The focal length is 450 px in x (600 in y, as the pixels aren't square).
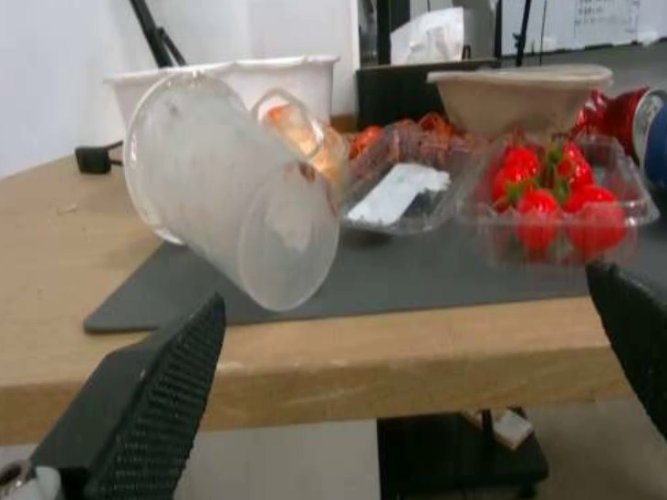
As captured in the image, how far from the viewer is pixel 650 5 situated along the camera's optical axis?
232.0cm

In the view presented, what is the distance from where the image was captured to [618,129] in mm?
395

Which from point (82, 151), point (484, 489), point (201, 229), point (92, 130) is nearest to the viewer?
point (201, 229)

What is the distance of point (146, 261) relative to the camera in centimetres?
30.8

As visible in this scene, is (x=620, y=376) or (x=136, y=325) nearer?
(x=620, y=376)

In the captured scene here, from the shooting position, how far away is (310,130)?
33.7cm

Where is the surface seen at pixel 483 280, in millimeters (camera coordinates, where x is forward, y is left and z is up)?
(229, -79, -12)

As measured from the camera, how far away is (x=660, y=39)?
237.3 cm

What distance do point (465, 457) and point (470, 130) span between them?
0.83 m

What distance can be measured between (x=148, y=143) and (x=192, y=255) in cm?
6.1

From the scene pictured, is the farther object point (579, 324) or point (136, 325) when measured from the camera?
point (136, 325)

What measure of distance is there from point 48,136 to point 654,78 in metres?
3.15

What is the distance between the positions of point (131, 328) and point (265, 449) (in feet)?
2.67

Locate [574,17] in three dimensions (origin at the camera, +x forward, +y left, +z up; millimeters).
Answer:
(2356, -1334, 963)

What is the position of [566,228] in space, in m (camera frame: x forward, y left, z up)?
(0.213, -0.116, 0.008)

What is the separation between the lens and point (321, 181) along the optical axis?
21.9 cm

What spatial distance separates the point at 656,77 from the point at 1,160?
323.0 centimetres

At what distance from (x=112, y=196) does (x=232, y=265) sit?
33.8cm

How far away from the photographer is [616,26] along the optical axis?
7.733 ft

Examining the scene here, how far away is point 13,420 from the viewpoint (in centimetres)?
19.8

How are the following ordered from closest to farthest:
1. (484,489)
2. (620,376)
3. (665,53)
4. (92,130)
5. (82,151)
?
(620,376) < (82,151) < (92,130) < (484,489) < (665,53)

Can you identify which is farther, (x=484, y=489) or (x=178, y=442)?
(x=484, y=489)

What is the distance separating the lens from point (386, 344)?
191 mm
